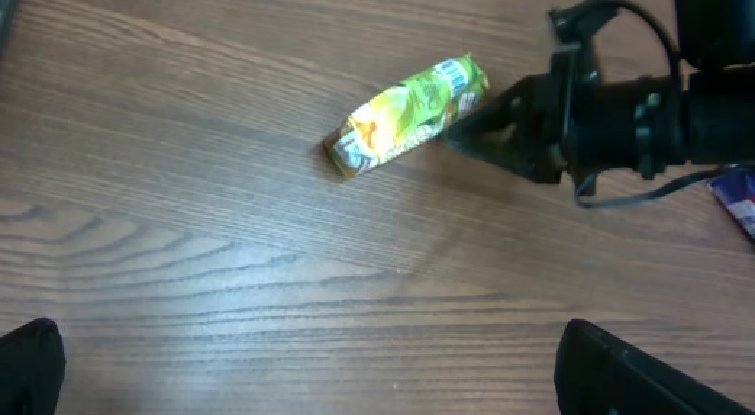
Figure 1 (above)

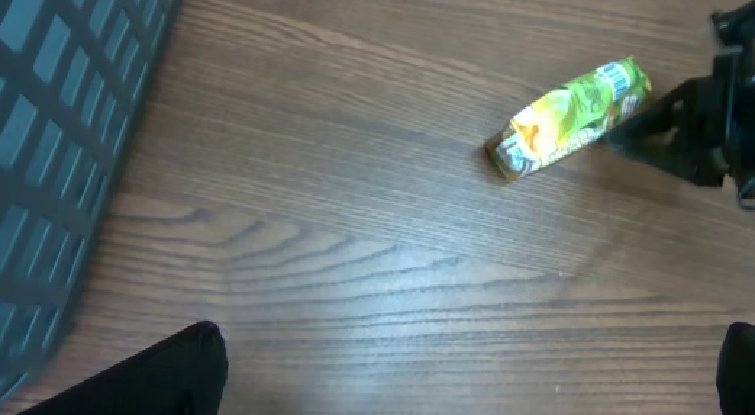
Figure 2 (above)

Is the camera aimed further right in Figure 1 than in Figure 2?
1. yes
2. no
1.
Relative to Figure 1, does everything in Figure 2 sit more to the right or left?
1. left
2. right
2.
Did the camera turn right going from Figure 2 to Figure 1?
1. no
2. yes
2.
